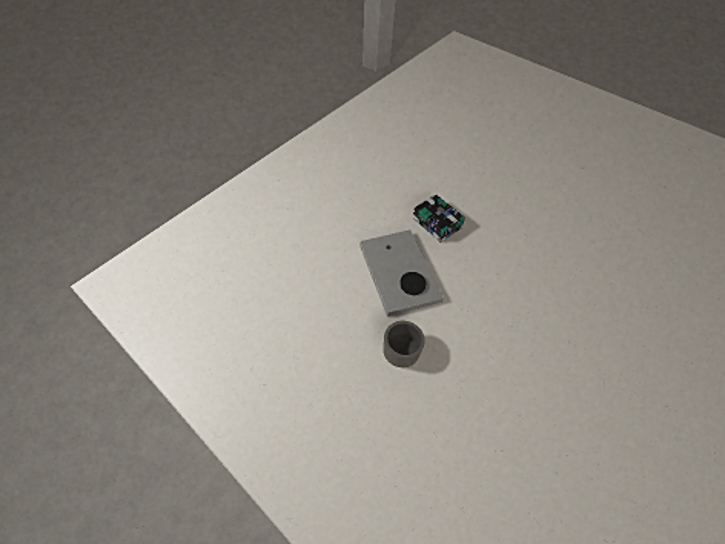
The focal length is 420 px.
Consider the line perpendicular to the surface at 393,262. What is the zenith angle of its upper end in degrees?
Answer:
0
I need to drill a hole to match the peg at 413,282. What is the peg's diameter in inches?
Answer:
1.7
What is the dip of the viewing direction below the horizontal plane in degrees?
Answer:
56
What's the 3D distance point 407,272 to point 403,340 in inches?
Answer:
4.6
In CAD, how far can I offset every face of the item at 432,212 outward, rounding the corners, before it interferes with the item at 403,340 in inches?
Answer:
7.7
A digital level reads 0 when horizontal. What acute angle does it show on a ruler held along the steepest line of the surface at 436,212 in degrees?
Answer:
1
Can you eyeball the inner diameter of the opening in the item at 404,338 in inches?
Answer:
2.0
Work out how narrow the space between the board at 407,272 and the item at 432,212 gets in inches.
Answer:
1.2
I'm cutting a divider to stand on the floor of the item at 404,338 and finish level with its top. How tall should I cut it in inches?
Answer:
1.3
